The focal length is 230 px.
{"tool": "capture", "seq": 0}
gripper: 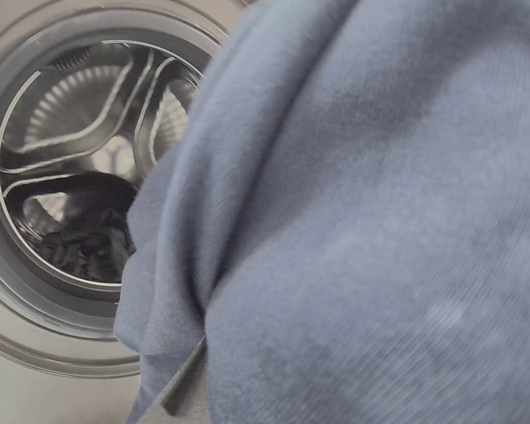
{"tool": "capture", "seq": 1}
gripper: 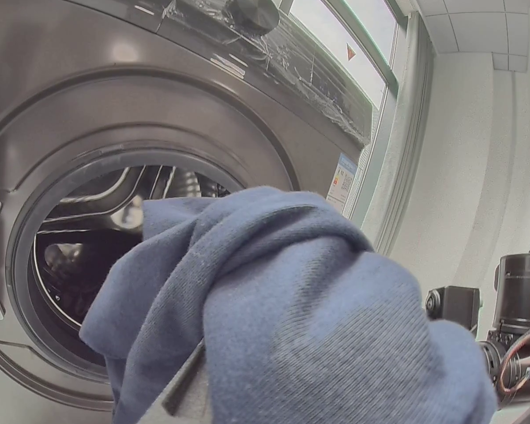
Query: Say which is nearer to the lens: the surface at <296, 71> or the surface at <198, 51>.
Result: the surface at <198, 51>
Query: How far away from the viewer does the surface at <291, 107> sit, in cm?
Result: 26.9 cm
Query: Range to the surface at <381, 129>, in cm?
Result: 192.7 cm
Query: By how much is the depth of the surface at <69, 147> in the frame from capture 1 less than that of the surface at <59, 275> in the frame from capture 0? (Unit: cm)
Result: 4.2 cm
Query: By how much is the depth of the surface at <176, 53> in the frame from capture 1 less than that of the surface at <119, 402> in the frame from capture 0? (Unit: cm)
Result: 4.6 cm
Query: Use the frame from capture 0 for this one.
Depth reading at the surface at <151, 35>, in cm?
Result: 14.9 cm
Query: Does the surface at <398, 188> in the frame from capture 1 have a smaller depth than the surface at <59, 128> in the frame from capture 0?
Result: nope
